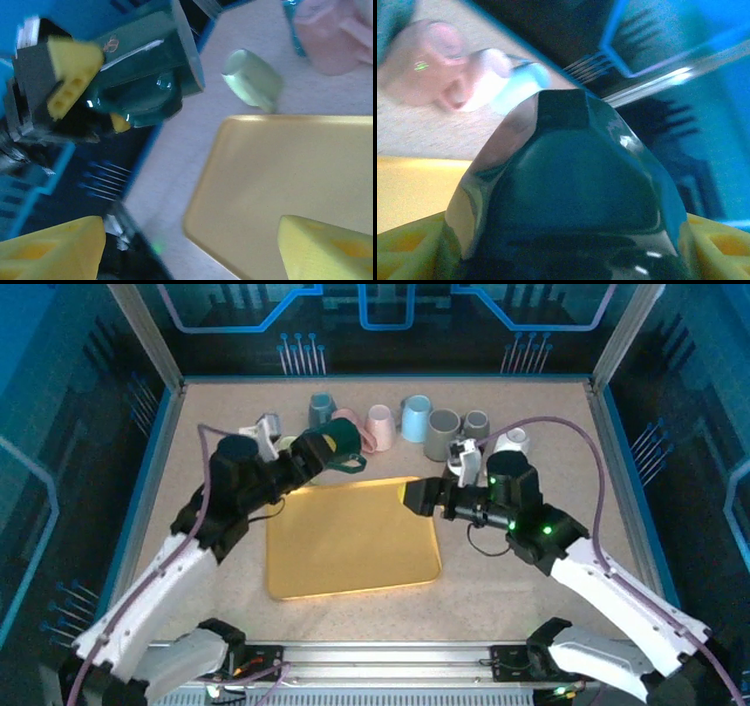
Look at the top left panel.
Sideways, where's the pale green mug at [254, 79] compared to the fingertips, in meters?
For the pale green mug at [254, 79]: 0.113 meters right.
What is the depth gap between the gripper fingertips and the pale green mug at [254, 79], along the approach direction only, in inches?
About 13.3 inches along the axis.
